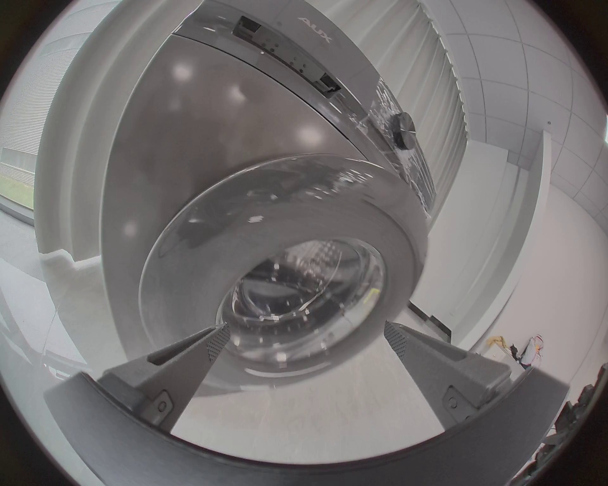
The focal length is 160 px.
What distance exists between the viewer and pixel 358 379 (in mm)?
651

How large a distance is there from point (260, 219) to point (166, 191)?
0.090m

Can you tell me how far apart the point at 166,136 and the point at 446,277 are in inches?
107.88

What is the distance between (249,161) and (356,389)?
3.097ft

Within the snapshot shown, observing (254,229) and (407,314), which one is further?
(407,314)

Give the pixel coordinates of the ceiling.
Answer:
(537, 57)

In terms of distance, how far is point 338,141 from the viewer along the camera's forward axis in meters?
0.167

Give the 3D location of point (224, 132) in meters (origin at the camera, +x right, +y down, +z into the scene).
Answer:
(-0.067, -0.093, 0.116)

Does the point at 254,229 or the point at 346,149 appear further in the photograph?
the point at 346,149

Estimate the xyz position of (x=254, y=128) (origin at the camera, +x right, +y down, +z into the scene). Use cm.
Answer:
(-4.3, -10.1, 12.5)

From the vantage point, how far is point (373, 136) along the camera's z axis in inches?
7.02

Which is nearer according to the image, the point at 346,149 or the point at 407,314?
the point at 346,149

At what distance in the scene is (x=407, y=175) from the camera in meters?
0.244

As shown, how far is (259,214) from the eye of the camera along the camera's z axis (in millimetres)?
136

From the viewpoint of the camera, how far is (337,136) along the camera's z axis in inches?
6.38

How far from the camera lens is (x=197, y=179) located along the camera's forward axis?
0.410 feet

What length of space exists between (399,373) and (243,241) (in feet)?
4.065

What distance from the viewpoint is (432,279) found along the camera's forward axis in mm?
1916
